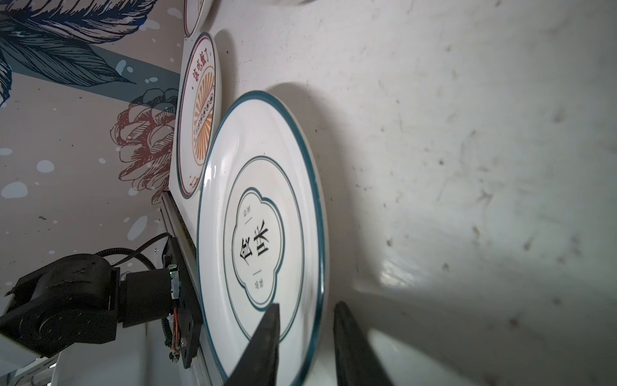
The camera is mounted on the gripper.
[request] Find the distance between the point at (368, 40) and the camera. Measure in centimetres.
[reply] About 9.0 cm
[request] Which is nearest the camera out of the point at (274, 239) and the point at (517, 292)?
[reply] The point at (517, 292)
[request] what is distance of the point at (294, 281) to the camera
Measure in centimetres.
[reply] About 11.7 cm
[request] How far is the point at (270, 267) from me, looking through this camera (centimetres)?
[reply] About 13.7 cm
[request] How far would I have to move to get from the point at (368, 40) to the point at (294, 281) in a straight line (centimetres)?
[reply] About 11.3 cm
[request] Determine whether the point at (298, 345) is positioned farther from the camera than the point at (281, 184). True or false?
[reply] False
[request] Measure the point at (517, 292) to the point at (270, 267), straight line. Measure in centimetres.
[reply] About 11.4 cm
